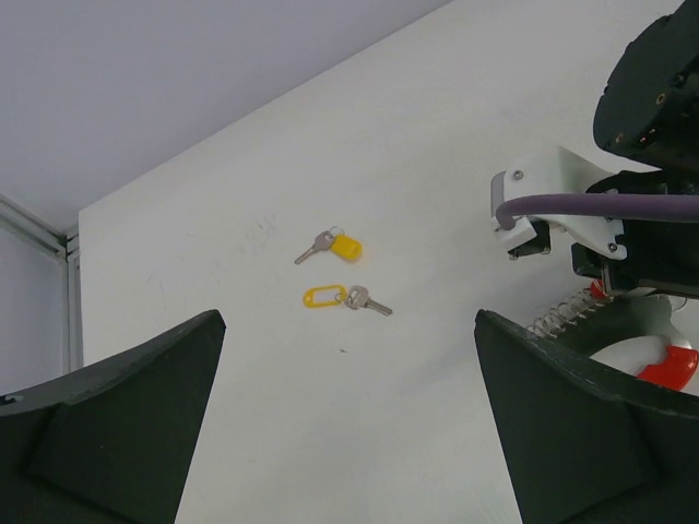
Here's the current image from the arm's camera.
Prompt: After mirroring the image left-to-right, would the red curved clip at pixel <673, 373> sit to the right or left of the yellow tag at pixel <329, 295>?
Response: left

Prompt: If the wrist camera rolled 180 degrees about its lens axis, on which side of the red curved clip at pixel <673, 373> would the yellow tag at pixel <329, 295> appear, right or left?
Response: right

